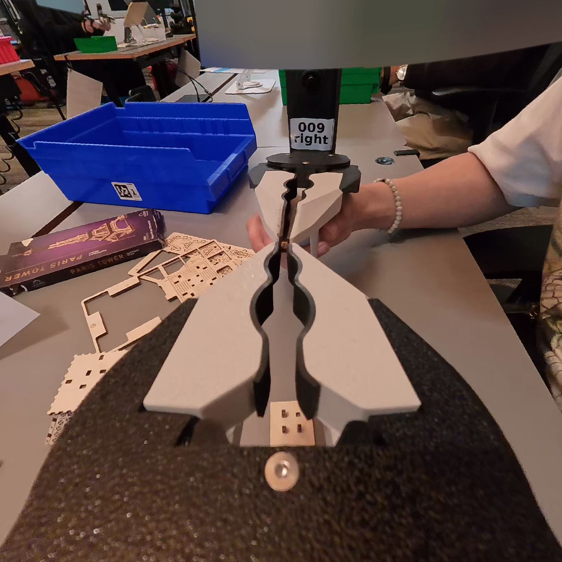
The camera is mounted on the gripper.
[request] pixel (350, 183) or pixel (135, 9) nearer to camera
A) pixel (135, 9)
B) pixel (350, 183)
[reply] B)
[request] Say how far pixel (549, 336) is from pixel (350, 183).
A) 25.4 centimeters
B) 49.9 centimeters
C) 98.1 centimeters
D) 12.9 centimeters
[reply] A)
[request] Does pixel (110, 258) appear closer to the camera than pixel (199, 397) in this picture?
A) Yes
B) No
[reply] B)
